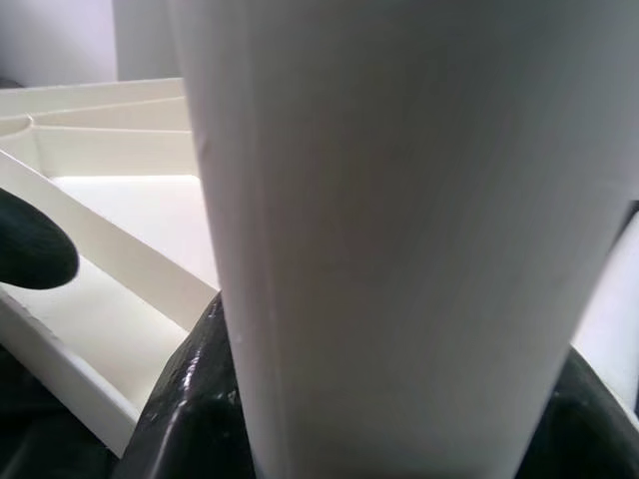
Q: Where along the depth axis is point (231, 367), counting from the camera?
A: Approx. 6.2 cm
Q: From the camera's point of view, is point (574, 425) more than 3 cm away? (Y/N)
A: Y
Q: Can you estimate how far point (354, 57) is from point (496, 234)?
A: Approx. 2.7 cm
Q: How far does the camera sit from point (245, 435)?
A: Approx. 6.1 cm
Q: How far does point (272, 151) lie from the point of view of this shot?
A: Approx. 4.8 cm
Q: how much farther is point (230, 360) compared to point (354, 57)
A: Approx. 2.0 cm
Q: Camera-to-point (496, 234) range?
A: Approx. 5.0 cm
